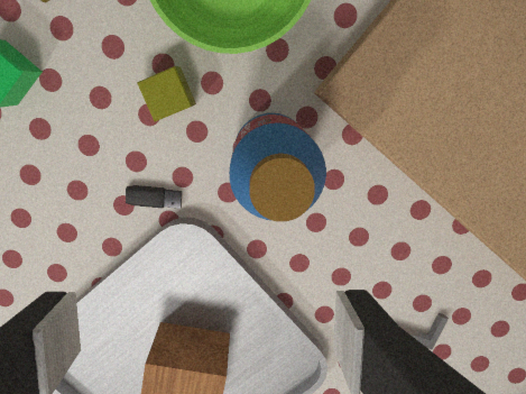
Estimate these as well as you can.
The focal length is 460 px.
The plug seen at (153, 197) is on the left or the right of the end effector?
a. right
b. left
b. left
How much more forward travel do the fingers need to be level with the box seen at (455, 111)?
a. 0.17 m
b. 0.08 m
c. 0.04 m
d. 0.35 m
a. 0.17 m
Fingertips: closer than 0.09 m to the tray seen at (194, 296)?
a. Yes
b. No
b. No
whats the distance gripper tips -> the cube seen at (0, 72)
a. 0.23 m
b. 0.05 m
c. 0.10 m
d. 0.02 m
a. 0.23 m
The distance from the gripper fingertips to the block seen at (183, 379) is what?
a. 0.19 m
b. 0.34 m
a. 0.19 m
